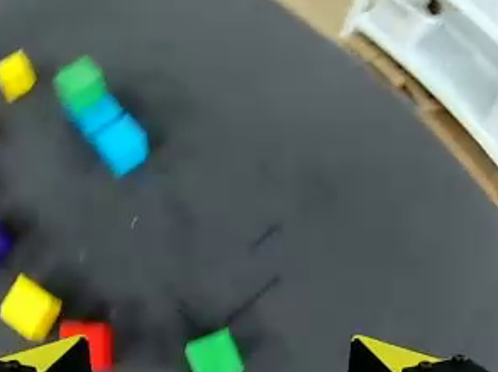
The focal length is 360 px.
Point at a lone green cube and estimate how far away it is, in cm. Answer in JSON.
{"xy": [214, 357], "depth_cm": 22.1}
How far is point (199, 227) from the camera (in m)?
0.288
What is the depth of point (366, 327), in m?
0.273
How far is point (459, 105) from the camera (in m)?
1.253
